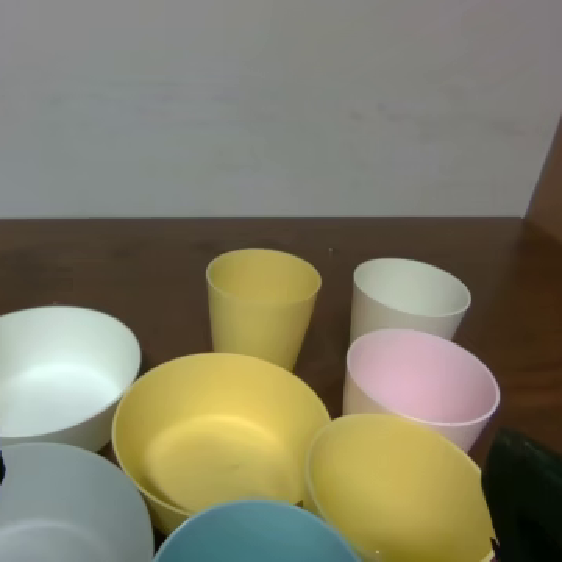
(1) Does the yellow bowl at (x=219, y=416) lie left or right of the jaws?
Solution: I'd say left.
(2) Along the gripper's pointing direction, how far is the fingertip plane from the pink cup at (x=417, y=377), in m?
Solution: 0.184 meters ahead.
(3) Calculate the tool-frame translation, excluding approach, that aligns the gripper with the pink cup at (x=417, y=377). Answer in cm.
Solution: In the gripper's frame, pointing the fingers straight at the pink cup at (x=417, y=377) calls for a shift of 11.0 centimeters right and 11.0 centimeters down.
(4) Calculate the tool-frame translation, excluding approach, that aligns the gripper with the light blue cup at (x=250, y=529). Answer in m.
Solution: In the tool frame, pointing the fingers straight at the light blue cup at (x=250, y=529) calls for a shift of 0.006 meters right and 0.097 meters down.
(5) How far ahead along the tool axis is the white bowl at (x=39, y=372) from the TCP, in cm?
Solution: The white bowl at (x=39, y=372) is 22.4 centimeters ahead.
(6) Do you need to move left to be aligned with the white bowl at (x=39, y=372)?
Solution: yes
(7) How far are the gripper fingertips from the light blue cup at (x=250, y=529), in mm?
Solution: 116 millimeters away.
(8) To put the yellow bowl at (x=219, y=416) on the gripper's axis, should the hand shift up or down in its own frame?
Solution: To aim directly at the yellow bowl at (x=219, y=416), the end effector must shift, in its own frame, down.
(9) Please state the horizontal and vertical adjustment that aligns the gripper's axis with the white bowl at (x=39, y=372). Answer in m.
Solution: The in-plane displacement from the gripper axis to the white bowl at (x=39, y=372) amounts to 0.138 meters left and 0.136 meters down.
